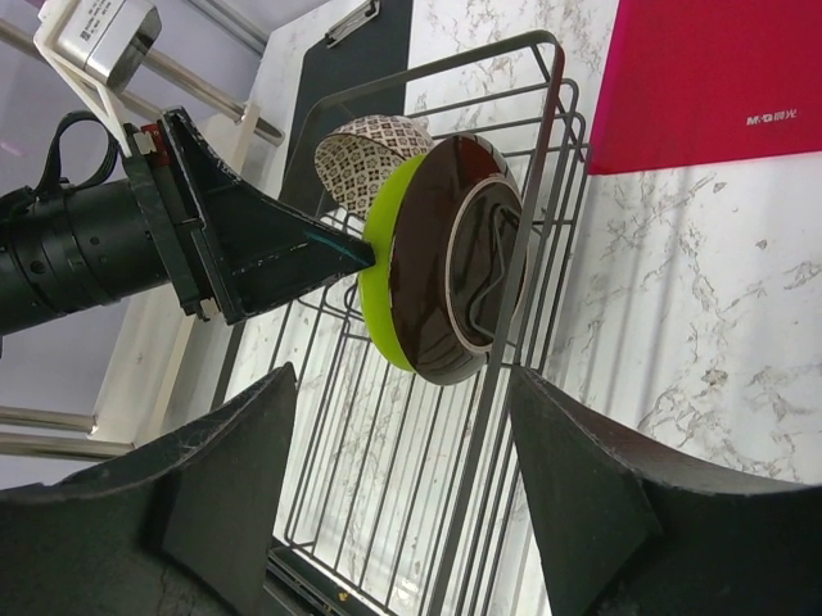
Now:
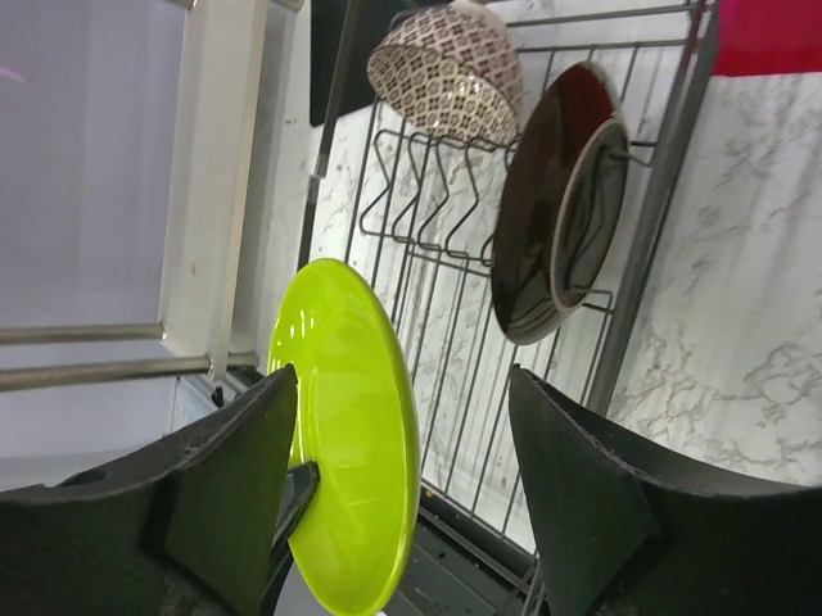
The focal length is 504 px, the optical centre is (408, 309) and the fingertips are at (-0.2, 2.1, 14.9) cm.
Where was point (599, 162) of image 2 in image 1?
[493, 215]
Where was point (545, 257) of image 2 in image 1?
[440, 290]
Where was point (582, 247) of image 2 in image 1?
[481, 291]
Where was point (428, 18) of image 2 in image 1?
[364, 119]
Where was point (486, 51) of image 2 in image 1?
[408, 143]
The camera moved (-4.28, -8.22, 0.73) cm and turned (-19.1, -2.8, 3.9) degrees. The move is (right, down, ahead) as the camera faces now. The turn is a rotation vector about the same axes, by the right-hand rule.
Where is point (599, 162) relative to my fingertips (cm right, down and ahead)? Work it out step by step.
Match in image 1: (493, 215)
Lens distortion: small
With the camera's turn undone = (493, 215) rotated by (19.1, 2.8, -3.9) degrees = (518, 12)
Shift in y = 12 - 162 = -150 px
Pixels from centre = 12 - 309 = -297 px
Depth = (focal length * move down - pixels from centre * move ahead) / shift = (504 * (-8.22) - (-297) * 0.73) / (-150) = (-4142.88 - (-216.81)) / (-150) = -3926.07 / (-150) = 26.2 cm
Right of the camera = (x - centre x) * depth / focal length = (599 - 408) * 26.2 / 504 = 9.9 cm
Down from the camera = (y - centre y) * depth / focal length = (162 - 309) * 26.2 / 504 = -7.6 cm
Offset = (right, down, depth) - fingertips = (9.9, -7.6, 26.2) - (-0.2, 2.1, 14.9) = (10.1, -9.7, 11.3) cm
If I closed now, would that point be between the fingertips? no
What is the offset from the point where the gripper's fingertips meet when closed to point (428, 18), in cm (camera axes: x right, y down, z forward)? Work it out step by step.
Match in image 1: (364, 119)
Lens distortion: small
With the camera's turn undone = (364, 119) rotated by (19.1, 2.8, -3.9) degrees = (360, -105)
Shift in y = -105 - 18 = -123 px
Pixels from centre = -105 - 309 = -414 px
Depth = (focal length * move down - pixels from centre * move ahead) / shift = (504 * (-8.22) - (-414) * 0.73) / (-123) = (-4142.88 - (-302.22)) / (-123) = -3840.66 / (-123) = 31.2 cm
Right of the camera: about 1.2 cm
Down from the camera: about -18.2 cm
Offset = (right, down, depth) - fingertips = (1.2, -18.2, 31.2) - (-0.2, 2.1, 14.9) = (1.4, -20.3, 16.3) cm
If I closed now, would that point be between the fingertips? no
